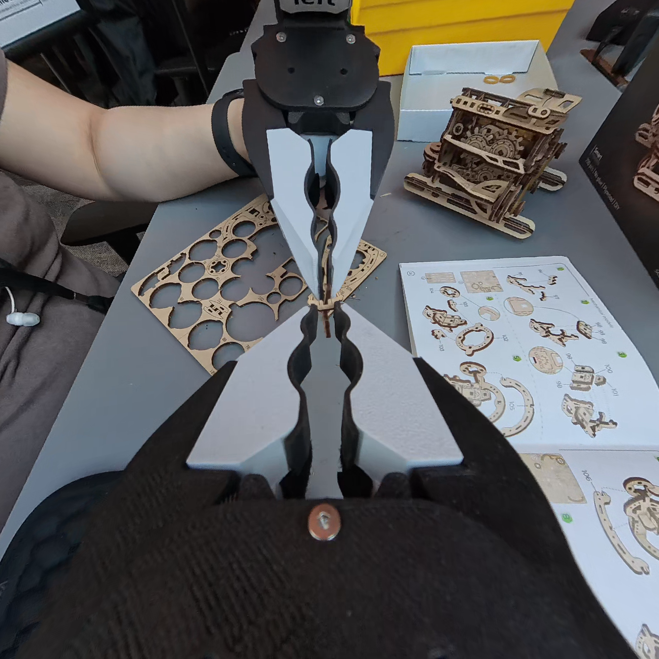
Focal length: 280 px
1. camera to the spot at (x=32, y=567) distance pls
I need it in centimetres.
~15.0 cm.
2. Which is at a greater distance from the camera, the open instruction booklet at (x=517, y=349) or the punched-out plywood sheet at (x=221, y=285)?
The punched-out plywood sheet.
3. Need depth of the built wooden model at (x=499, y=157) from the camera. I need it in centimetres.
~22.8 cm.
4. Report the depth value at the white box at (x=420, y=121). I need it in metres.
~0.323 m.
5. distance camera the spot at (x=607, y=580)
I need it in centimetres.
~13.5 cm.
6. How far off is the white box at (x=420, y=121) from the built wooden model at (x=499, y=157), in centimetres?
~14.3 cm.
